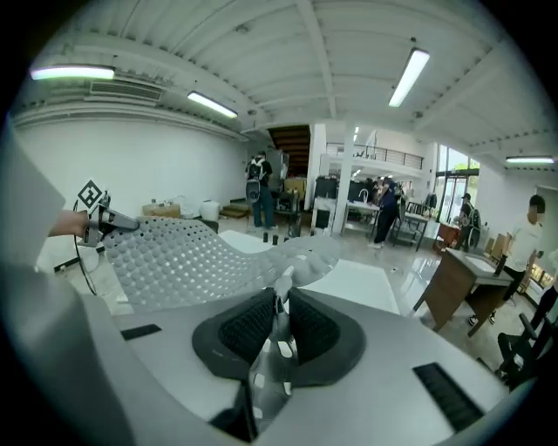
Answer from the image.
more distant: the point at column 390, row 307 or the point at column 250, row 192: the point at column 250, row 192
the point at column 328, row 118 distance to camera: 2.45 meters
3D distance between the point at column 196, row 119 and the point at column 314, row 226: 3.66 meters
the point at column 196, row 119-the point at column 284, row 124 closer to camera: the point at column 196, row 119
